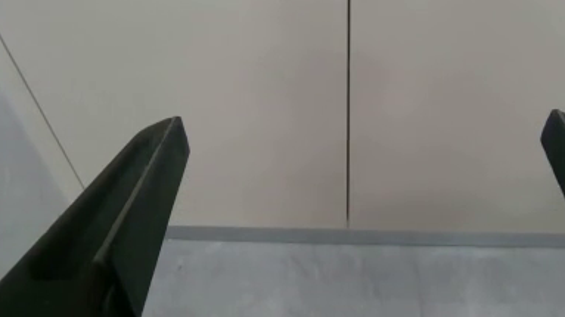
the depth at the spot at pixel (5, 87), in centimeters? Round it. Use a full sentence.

The distance from the camera to the spot at pixel (5, 87) is 61cm.

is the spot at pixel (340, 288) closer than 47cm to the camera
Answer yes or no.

no

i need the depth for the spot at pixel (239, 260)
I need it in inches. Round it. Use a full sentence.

In camera coordinates, the spot at pixel (239, 260) has a depth of 33in.

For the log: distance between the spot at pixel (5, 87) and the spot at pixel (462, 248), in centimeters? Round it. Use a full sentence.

From the spot at pixel (5, 87) to the spot at pixel (462, 248) it is 72cm.

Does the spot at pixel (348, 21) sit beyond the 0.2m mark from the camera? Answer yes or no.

yes

